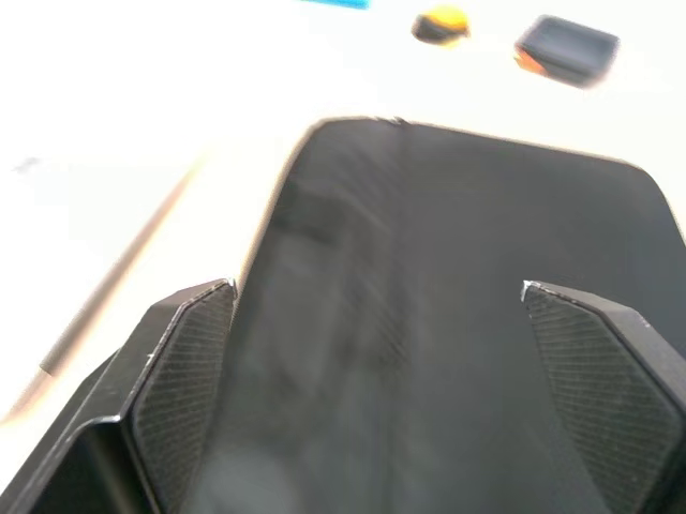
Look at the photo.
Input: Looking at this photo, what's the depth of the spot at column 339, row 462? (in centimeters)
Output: The depth is 21 centimeters.
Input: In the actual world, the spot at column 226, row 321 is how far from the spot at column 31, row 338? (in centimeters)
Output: Around 21 centimeters, point to point.
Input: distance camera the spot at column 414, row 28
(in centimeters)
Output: About 54 centimeters from the camera.
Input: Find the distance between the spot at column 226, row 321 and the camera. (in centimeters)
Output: Roughly 10 centimeters from the viewpoint.
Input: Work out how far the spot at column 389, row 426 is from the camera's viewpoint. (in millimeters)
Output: That's 222 millimeters.
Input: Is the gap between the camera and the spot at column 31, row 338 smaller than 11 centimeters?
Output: no
